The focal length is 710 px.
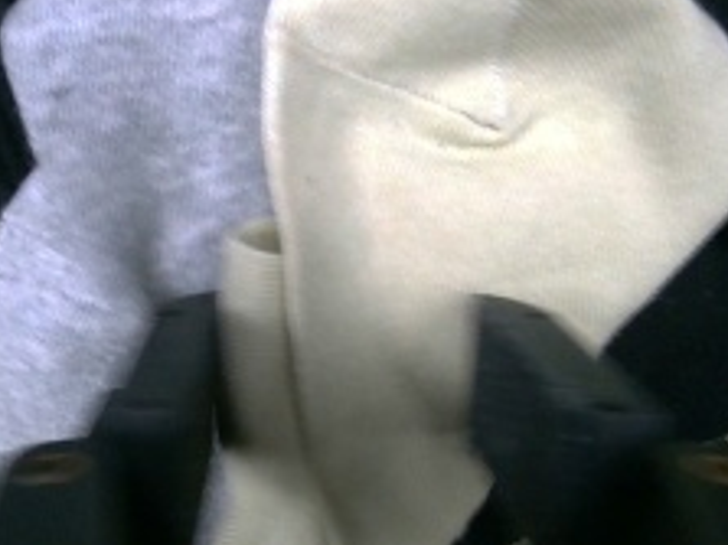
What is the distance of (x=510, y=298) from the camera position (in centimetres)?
9.4

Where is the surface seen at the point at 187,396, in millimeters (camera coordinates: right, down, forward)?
(-18, 13, 71)

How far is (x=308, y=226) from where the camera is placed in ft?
0.278

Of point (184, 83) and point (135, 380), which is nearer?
point (135, 380)

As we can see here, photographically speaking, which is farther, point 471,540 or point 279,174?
point 471,540

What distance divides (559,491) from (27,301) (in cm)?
8.1

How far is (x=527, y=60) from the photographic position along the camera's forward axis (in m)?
0.088

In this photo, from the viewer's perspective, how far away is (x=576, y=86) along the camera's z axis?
0.090 meters

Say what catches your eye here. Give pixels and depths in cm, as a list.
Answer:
- grey sock [102, 128]: 9.4 cm
- cream sock [478, 128]: 9.0 cm

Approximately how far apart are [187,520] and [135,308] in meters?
0.040

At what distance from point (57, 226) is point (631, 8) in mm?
83

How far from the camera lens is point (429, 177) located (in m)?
0.090

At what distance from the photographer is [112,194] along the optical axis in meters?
0.096

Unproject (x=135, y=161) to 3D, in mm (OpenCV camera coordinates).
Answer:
(-32, -15, 97)

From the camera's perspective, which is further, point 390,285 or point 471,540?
point 471,540

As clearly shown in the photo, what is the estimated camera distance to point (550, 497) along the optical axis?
7.5 centimetres

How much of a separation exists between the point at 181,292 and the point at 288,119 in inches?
1.08

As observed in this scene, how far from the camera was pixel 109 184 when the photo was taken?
9.5 cm
